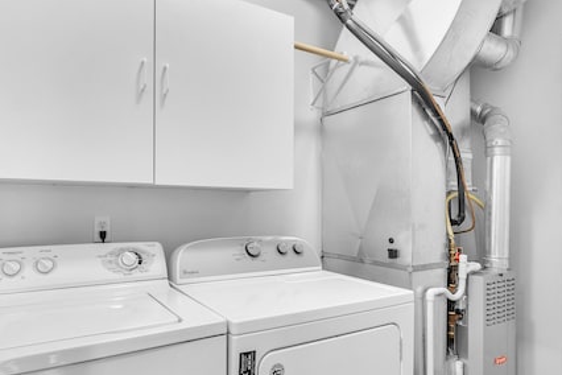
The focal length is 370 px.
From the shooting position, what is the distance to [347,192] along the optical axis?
7.21ft

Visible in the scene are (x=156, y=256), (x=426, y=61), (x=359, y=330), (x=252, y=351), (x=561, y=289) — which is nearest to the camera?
(x=252, y=351)

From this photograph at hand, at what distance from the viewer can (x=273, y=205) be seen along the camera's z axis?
222 cm

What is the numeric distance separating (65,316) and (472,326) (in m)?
1.92

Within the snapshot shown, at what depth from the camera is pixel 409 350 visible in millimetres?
1511

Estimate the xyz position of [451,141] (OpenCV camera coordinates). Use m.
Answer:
(0.88, -0.23, 1.99)

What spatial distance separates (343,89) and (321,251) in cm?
100

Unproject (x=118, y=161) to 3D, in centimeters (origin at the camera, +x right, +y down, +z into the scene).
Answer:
(-61, -9, 138)

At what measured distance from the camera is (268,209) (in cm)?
220

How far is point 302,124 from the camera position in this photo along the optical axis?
2.37 meters

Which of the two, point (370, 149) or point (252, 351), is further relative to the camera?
point (370, 149)

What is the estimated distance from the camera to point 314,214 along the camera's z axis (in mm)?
2390

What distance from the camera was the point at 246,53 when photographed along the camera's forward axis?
170 cm

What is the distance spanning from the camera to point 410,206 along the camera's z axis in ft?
6.04

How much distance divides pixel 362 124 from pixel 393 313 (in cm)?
108

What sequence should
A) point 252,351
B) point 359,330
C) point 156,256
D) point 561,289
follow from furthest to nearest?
point 561,289
point 156,256
point 359,330
point 252,351

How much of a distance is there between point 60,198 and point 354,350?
1.38m

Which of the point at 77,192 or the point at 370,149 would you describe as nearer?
the point at 77,192

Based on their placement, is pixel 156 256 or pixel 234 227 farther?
pixel 234 227

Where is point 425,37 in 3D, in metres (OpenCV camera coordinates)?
(0.70, -0.72, 1.90)

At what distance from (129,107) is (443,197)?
61.5 inches

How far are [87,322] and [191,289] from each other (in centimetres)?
51

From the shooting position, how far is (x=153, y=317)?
1.09 meters
